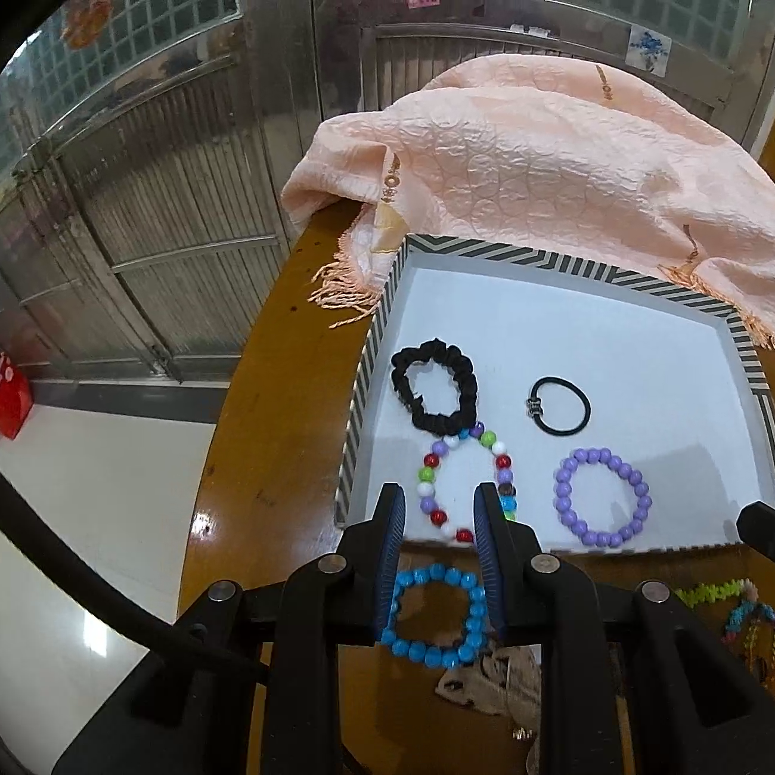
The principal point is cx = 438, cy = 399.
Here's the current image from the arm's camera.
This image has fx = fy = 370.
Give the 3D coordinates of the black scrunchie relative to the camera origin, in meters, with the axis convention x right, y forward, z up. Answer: (-0.004, 0.248, 0.033)
